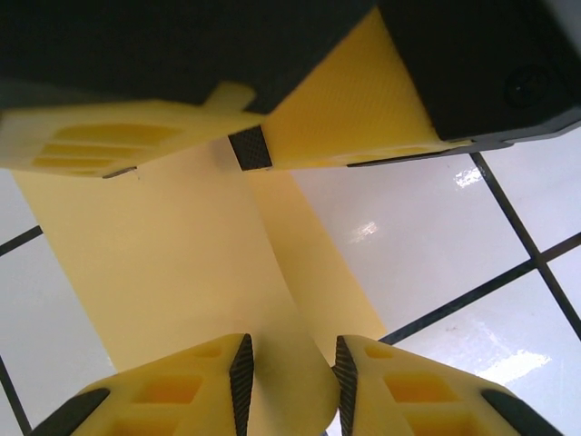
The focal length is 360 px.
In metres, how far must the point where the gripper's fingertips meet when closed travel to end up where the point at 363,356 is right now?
0.02

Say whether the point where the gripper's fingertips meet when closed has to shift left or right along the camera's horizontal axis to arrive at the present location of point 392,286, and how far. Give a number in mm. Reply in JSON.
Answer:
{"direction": "right", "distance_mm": 37}

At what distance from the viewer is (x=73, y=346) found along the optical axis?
137 mm

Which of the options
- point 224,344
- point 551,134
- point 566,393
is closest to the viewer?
point 551,134

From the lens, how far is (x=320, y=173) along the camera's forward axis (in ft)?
0.45

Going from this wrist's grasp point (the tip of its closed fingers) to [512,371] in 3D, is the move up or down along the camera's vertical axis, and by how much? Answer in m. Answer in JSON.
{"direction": "down", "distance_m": 0.020}

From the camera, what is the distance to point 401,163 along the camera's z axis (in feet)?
0.44

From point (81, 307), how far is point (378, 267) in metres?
0.12

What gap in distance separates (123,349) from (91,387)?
0.08 meters

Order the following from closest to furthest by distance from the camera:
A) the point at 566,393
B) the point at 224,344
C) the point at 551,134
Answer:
the point at 551,134, the point at 224,344, the point at 566,393

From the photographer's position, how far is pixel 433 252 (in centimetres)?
13.2

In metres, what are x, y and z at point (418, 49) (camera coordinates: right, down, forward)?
(0.022, -0.029, 0.061)

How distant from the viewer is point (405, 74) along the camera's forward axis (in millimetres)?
63

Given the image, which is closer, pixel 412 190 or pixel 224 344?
pixel 224 344

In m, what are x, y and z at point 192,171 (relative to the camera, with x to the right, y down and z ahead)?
(-0.038, -0.019, 0.139)

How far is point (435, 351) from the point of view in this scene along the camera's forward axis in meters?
0.13

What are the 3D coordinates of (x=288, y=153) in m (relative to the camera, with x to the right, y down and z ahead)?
(0.000, -0.015, 0.084)

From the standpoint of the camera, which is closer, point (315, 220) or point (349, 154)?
point (349, 154)

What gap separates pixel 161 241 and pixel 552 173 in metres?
0.15

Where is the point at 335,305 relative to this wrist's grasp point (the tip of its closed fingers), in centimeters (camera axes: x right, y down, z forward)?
(1.6, -0.3, 3.9)

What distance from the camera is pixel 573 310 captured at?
128mm

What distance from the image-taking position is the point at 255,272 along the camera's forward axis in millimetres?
133

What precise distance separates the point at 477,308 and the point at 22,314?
0.570ft

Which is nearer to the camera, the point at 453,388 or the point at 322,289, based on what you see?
the point at 453,388

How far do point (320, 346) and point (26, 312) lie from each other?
115 millimetres

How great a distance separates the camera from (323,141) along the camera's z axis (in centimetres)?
7.7

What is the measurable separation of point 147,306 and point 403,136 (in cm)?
11.4
